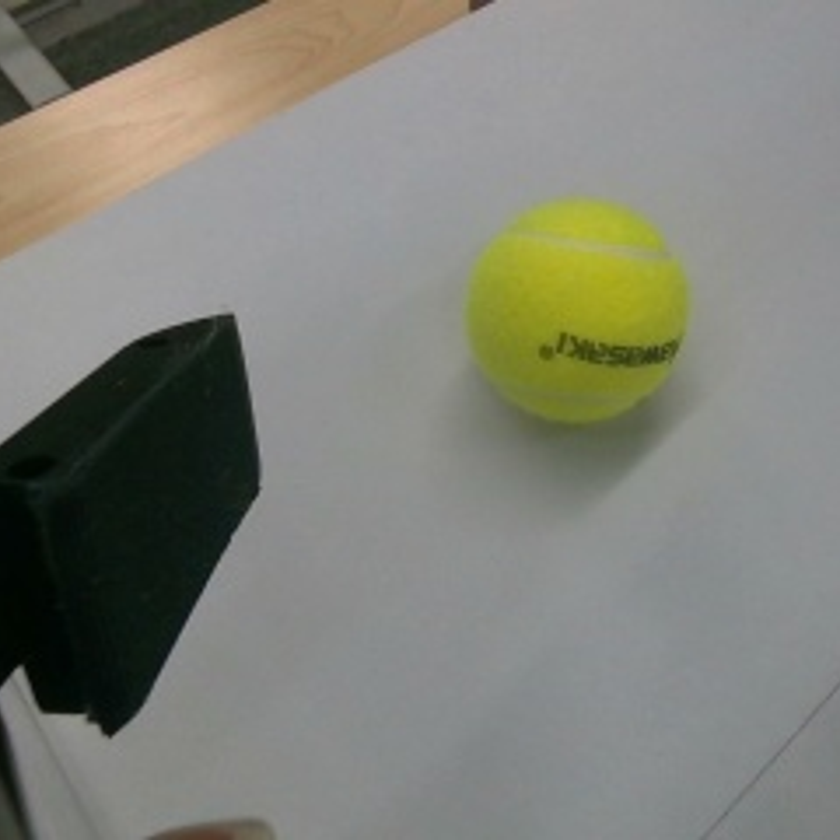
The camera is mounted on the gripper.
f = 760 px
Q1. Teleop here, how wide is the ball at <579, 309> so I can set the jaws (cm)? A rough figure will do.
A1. ~6 cm

